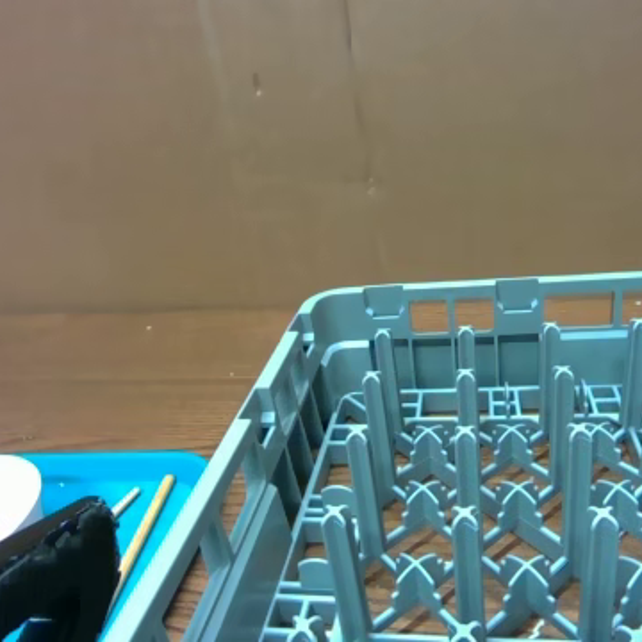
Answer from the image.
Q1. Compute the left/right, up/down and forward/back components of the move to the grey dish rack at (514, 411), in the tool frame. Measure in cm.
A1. 8.9 centimeters to the right, 16.4 centimeters down, 28.2 centimeters forward.

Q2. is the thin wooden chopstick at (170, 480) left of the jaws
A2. Yes.

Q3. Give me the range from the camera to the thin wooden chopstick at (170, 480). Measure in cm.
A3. 39.8 centimeters.

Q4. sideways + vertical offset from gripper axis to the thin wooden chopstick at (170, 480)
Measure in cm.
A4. 15.2 centimeters to the left, 19.6 centimeters down.

